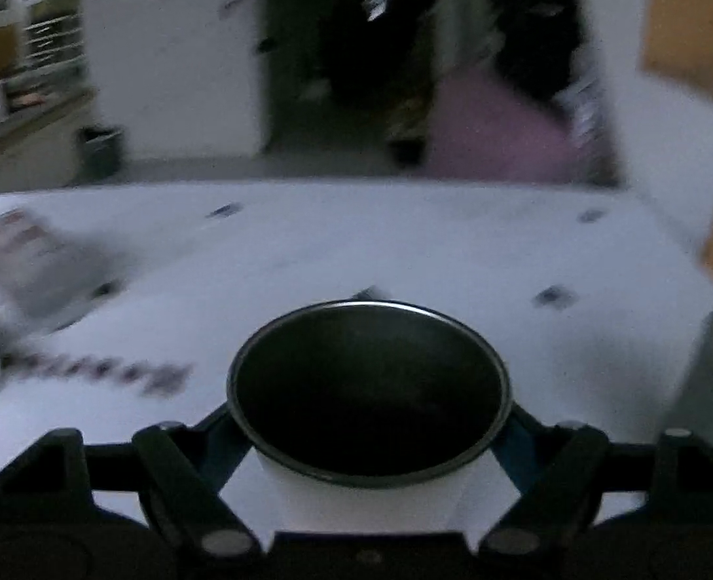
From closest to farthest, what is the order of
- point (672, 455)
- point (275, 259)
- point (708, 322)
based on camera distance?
1. point (672, 455)
2. point (708, 322)
3. point (275, 259)

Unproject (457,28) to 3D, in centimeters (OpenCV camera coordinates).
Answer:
(50.0, -130.8, 215.7)

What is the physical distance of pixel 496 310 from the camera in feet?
1.173

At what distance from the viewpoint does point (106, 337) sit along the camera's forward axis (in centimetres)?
32.9

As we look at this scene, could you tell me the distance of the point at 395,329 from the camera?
14.8cm

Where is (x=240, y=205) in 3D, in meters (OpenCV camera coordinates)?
(-0.125, -0.090, 0.510)

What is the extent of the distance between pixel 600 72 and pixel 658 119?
0.652 ft

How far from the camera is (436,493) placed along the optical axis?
0.102 meters

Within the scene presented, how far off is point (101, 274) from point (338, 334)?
0.337 m

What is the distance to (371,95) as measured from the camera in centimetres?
375.9

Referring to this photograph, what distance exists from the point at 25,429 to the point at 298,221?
0.316m

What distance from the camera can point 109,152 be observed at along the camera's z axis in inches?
97.44

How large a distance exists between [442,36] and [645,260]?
2.304 meters

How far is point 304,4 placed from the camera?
3.216 meters

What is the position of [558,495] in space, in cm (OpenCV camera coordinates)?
(3.1, 3.2, 6.6)

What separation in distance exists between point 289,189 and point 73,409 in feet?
1.142

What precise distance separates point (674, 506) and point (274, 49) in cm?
306.2

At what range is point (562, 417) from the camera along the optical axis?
0.268 metres

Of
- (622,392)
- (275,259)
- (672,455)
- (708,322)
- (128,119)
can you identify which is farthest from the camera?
(128,119)

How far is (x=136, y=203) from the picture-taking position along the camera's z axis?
0.520 m

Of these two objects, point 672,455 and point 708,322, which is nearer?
point 672,455

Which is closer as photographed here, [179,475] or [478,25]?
[179,475]

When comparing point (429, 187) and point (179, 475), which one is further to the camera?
point (429, 187)
